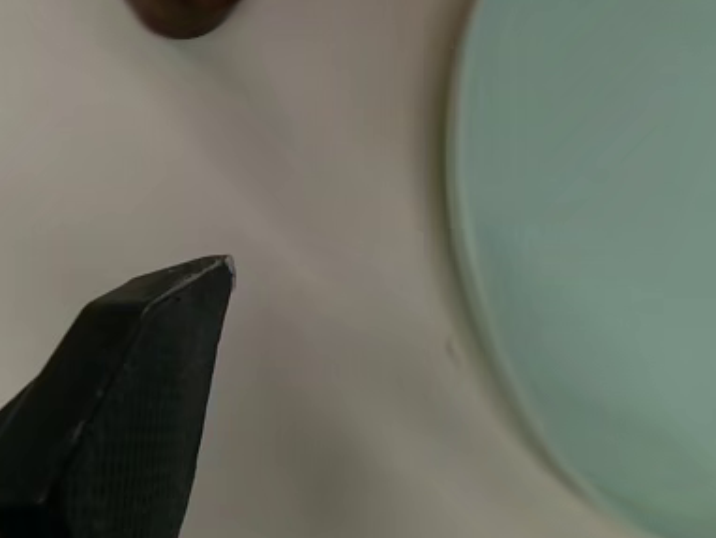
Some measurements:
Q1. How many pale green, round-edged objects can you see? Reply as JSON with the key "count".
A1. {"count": 1}

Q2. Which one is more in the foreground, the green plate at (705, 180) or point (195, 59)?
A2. Point (195, 59)

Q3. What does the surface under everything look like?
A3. A plain, pale, off-white surface

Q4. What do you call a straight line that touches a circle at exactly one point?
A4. It is called a tangent.

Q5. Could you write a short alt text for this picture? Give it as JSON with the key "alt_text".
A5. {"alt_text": "A black gripper finger over a pale surface, with a light green rounded object on the right and part of a brown object at the top."}

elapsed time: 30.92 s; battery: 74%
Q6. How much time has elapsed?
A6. 30.92 s

